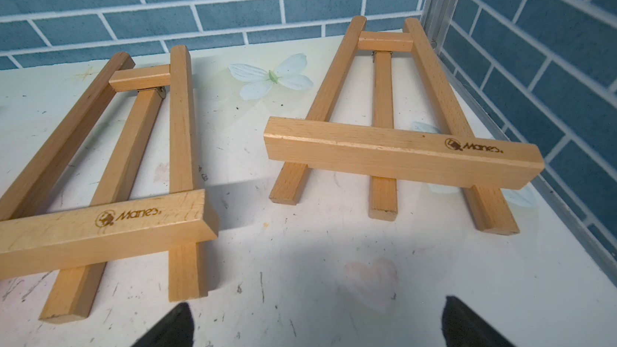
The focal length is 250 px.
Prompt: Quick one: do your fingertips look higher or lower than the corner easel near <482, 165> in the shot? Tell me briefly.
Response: In the shot, the fingertips appear lower than the corner easel near <482, 165>.

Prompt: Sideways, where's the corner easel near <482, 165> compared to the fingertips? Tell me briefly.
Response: Best guess: 11.6 cm to the right.

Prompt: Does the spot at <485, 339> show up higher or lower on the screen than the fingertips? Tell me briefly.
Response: In the photo, the spot at <485, 339> appears lower than the fingertips.

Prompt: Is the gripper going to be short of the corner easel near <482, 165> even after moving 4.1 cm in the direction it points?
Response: yes

